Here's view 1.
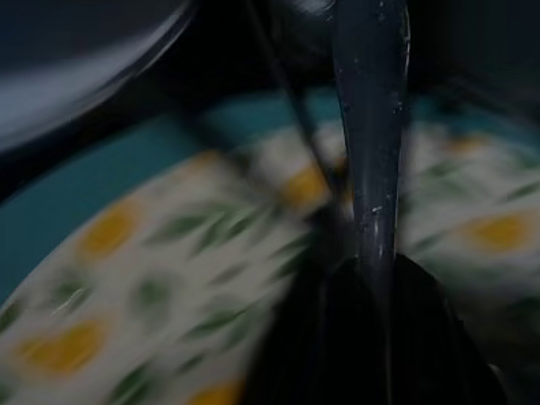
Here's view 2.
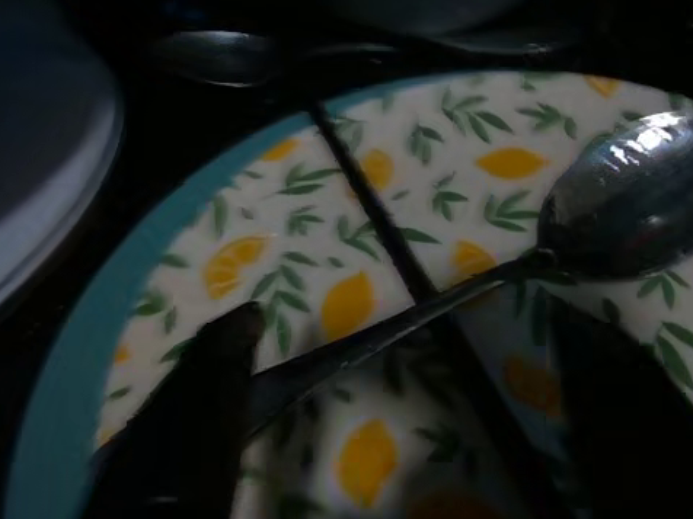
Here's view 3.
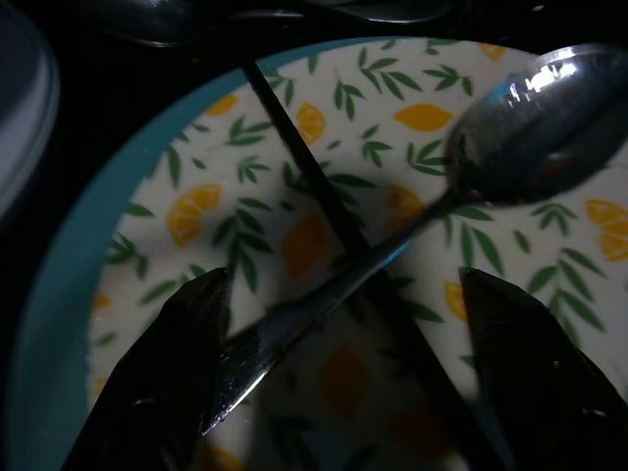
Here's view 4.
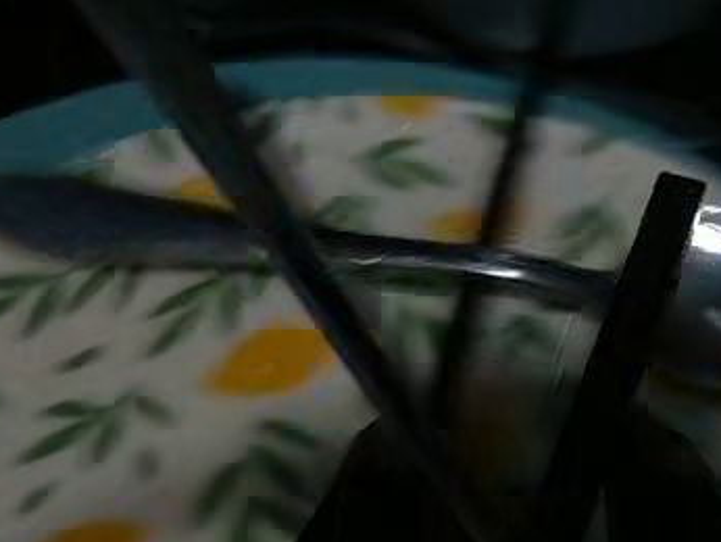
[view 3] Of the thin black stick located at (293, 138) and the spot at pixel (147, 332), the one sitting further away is the thin black stick located at (293, 138).
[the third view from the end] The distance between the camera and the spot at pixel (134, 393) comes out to 16.3 centimeters.
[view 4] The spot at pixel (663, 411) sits 11.5 centimeters from the camera.
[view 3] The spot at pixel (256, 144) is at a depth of 15.9 centimeters.
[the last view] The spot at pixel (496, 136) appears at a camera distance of 16.5 centimeters.
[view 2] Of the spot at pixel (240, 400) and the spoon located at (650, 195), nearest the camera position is the spot at pixel (240, 400).
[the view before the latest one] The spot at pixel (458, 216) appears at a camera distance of 13.5 centimeters.
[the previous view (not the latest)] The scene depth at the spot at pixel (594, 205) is 13.4 centimeters.
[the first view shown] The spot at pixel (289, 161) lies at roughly 16.5 centimeters from the camera.
